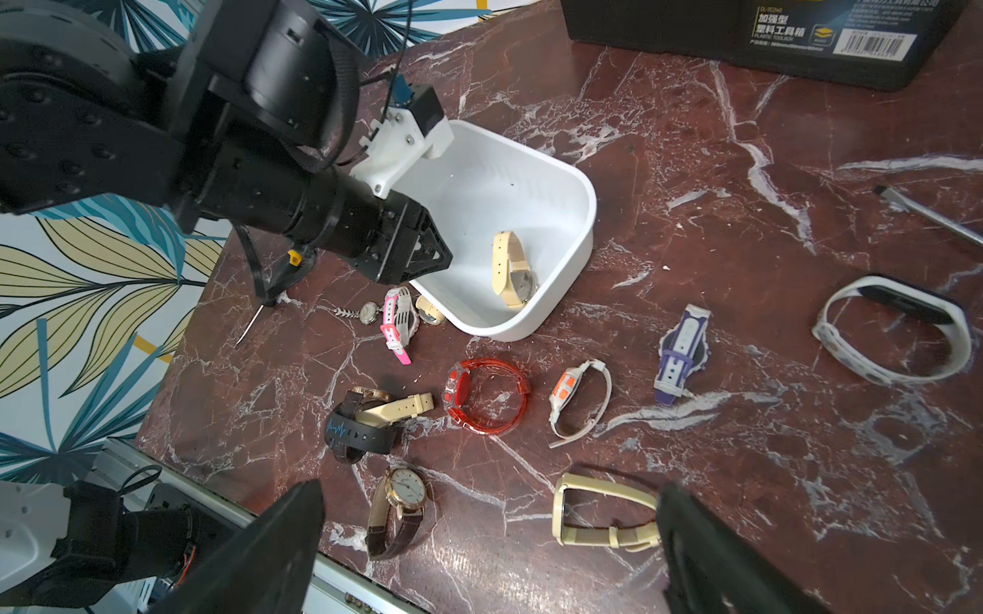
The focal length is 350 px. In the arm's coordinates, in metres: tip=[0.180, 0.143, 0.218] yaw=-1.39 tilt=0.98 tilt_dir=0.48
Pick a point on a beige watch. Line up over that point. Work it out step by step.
Beige watch: at (513, 278)
Where the gripper would land: (587, 491)
Offset right in the picture ~ -0.045 m
Offset up in the picture ~ 0.165 m
Picture right, in the arm's axes = (cos(yaw), sin(yaw)) = (cos(-1.39), sin(-1.39)) = (0.180, -0.984)
Picture up, in the arm's axes = (-sin(yaw), cos(yaw)) = (0.984, 0.180)
Move = offset right * picture right + offset up * picture up = -0.045 * (0.180, -0.984) + 0.165 * (0.984, 0.180) = (0.154, 0.074) m
New position = tip + move = (0.180, 0.143) + (0.154, 0.074) = (0.334, 0.217) m
Length of the move = sqrt(0.154**2 + 0.074**2) = 0.171 m
Lined up to begin with (within 0.02 m)? 0.171 >= 0.02, so no
